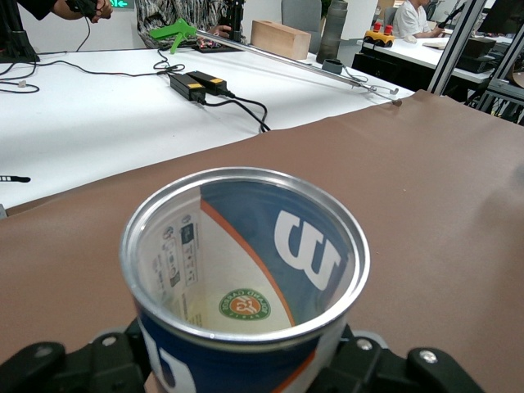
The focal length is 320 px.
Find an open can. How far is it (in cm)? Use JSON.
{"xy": [229, 361], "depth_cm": 8.5}
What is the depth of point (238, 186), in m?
0.145
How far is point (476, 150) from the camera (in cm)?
69.7
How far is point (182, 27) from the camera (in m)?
0.990
